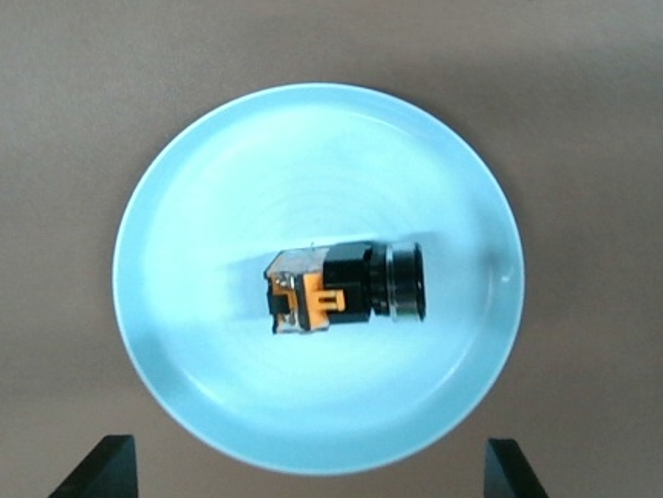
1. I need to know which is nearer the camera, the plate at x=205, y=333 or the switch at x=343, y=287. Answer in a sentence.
The nearer to the camera, of the plate at x=205, y=333 and the switch at x=343, y=287, is the switch.
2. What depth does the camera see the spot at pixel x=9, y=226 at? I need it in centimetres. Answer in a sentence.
From where the picture was taken, the spot at pixel x=9, y=226 is about 28.2 cm away.
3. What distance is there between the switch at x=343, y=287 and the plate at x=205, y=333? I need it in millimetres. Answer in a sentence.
From the switch at x=343, y=287 to the plate at x=205, y=333 it is 82 mm.
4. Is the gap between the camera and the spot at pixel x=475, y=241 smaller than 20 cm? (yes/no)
No.
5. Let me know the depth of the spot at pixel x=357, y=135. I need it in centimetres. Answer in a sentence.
Measured from the camera, the spot at pixel x=357, y=135 is 26.2 cm away.
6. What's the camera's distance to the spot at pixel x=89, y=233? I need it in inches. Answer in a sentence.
Relative to the camera, the spot at pixel x=89, y=233 sits at a depth of 11.1 in.
